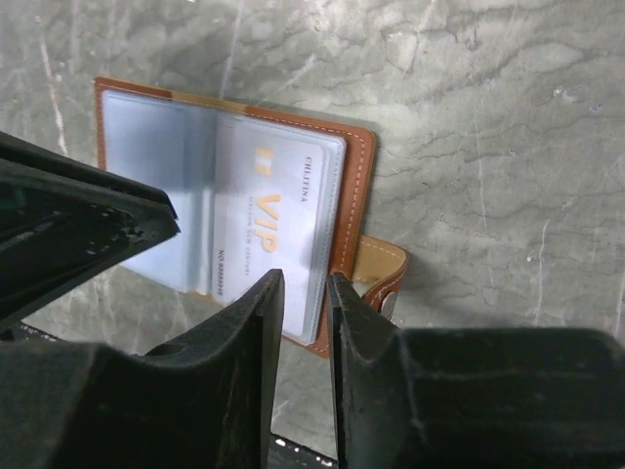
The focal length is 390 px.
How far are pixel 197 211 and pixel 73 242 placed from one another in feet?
0.193

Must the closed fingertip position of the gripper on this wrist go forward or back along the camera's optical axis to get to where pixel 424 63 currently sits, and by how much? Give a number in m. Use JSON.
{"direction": "back", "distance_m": 0.021}

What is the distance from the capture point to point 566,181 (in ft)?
0.390

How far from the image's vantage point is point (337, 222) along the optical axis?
153 mm

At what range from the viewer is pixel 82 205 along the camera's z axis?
0.429 ft

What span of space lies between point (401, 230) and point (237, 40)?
0.103 meters

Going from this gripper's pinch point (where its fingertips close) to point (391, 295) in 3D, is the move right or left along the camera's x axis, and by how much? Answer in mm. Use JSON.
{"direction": "right", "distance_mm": 30}

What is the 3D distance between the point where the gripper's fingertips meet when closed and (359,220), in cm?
2.8

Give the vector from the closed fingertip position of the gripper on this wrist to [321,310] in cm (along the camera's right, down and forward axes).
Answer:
(0.4, 1.7, 1.8)

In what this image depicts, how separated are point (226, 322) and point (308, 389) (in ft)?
0.387

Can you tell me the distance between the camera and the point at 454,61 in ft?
0.408

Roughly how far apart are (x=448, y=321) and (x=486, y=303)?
1.7 centimetres

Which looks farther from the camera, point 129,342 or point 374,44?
point 129,342

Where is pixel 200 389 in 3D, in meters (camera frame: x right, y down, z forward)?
(-0.015, 0.020, 0.050)

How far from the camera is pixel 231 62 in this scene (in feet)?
0.535

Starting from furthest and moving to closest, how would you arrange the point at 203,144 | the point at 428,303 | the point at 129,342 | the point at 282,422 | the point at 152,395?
the point at 129,342 → the point at 282,422 → the point at 203,144 → the point at 428,303 → the point at 152,395

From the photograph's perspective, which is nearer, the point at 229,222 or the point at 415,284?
the point at 415,284

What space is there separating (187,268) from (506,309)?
0.485 feet

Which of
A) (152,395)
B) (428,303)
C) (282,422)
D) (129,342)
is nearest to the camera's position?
(152,395)

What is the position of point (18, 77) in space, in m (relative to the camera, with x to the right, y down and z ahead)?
(-0.189, -0.096, 0.238)

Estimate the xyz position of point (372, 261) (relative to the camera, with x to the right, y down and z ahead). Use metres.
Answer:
(0.021, 0.012, 0.155)

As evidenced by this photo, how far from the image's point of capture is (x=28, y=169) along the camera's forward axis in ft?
0.399

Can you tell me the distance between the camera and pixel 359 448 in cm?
6.2

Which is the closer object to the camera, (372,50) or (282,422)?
(372,50)

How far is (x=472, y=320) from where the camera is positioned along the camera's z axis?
0.145 meters

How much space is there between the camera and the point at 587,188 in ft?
0.383

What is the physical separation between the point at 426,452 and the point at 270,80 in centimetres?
15.3
